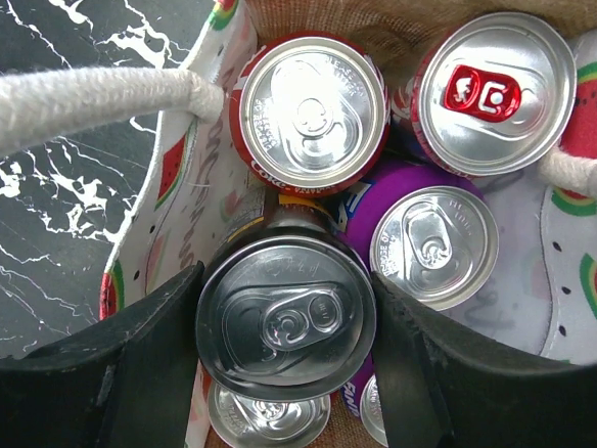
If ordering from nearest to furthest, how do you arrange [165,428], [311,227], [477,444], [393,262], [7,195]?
1. [477,444]
2. [165,428]
3. [311,227]
4. [393,262]
5. [7,195]

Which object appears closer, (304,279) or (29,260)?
(304,279)

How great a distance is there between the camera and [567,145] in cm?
13.9

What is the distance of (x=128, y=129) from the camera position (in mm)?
256

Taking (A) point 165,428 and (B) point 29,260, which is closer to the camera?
(A) point 165,428

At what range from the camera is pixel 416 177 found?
159mm

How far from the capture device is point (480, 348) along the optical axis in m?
0.078

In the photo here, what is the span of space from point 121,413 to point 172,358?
3.1cm

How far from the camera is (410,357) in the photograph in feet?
0.307

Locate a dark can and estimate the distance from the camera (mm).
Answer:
[283,297], 116 mm

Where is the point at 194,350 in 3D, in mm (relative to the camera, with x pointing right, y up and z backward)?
(-34, -41, -128)

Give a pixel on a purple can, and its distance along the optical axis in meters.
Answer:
(433, 247), 0.164 meters

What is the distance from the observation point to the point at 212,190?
184 mm

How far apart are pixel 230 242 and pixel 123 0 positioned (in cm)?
20.2

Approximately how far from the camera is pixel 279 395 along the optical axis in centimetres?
12.2

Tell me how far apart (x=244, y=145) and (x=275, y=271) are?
0.057m

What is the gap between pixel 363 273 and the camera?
11.6 cm

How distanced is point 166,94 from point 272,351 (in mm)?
77

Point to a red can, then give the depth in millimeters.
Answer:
(311, 104), 147 millimeters

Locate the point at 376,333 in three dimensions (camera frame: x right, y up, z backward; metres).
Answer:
(0.026, -0.036, -0.132)
